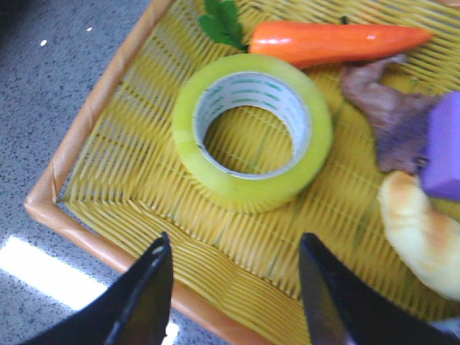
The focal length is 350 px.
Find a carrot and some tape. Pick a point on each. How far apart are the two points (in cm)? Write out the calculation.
Carrot: at (305, 44), depth ~ 27.9 cm
Tape: at (264, 82), depth ~ 26.5 cm
Gap in the image plane ~ 4.7 cm
Depth gap = 27.9 - 26.5 = 1.4 cm
Distance = sqrt(gap in the image plane**2 + depth gap**2) = sqrt(4.7**2 + 1.4**2) = 4.9 cm
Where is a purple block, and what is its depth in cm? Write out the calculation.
Pixel: (440, 176)
Edges: (440, 101), (440, 197)
Apparent size = 197 - 101 = 96 px
Real size ~ 6.8 cm
Distance = focal length * real size / apparent size = 350 * 6.8 / 96 = 24.8 cm
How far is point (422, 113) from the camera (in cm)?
26.5
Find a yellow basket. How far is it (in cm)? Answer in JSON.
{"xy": [131, 190], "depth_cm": 26.7}
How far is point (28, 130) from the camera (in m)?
0.305
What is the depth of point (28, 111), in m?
0.311
